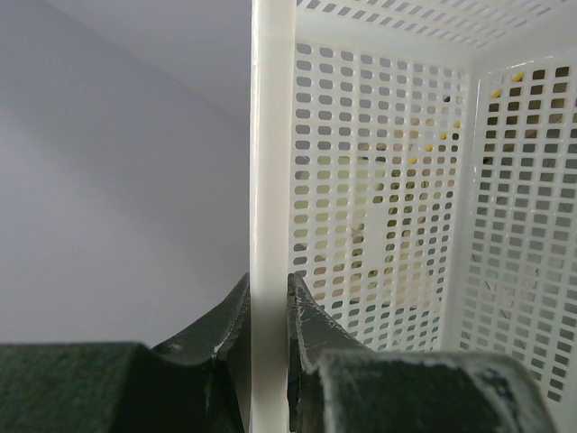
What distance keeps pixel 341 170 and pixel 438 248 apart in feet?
0.390

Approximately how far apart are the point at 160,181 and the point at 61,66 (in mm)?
267

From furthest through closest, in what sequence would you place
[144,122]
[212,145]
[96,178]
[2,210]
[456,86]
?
1. [212,145]
2. [144,122]
3. [96,178]
4. [2,210]
5. [456,86]

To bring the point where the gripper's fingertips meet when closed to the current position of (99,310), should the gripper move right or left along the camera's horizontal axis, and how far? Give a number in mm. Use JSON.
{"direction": "left", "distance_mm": 312}

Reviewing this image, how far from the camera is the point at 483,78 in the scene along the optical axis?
26.8cm

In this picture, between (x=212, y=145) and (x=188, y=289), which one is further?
(x=212, y=145)

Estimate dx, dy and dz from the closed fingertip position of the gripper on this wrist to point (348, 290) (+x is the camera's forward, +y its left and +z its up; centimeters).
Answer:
(10.6, -4.8, -2.7)

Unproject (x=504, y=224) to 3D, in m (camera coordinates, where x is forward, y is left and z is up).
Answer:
(0.267, -0.162, -0.003)

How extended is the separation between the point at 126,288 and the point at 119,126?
31.0cm

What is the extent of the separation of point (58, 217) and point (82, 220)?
35mm

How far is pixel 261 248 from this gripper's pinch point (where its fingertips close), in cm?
3.6

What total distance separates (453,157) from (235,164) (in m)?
0.593

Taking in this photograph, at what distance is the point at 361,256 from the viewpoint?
25.7cm

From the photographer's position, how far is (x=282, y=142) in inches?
4.48

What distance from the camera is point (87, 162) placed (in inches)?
24.57

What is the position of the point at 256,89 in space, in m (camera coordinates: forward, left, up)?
(0.108, 0.011, 0.040)

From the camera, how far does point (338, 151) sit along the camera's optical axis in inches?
9.15

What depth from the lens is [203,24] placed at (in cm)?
62.7

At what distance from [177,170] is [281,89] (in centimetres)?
65.8

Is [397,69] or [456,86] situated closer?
[397,69]

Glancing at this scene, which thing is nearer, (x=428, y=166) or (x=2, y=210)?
(x=428, y=166)

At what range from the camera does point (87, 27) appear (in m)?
0.672

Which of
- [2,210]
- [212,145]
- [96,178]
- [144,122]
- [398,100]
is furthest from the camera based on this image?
[212,145]

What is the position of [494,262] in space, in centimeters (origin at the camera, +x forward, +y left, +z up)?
(27.6, -16.0, -3.4)

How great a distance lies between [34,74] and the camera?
60.4cm

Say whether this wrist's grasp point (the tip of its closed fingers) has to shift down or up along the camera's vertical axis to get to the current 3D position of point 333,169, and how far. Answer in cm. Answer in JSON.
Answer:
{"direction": "up", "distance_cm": 5.8}

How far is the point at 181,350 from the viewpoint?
6.9 centimetres
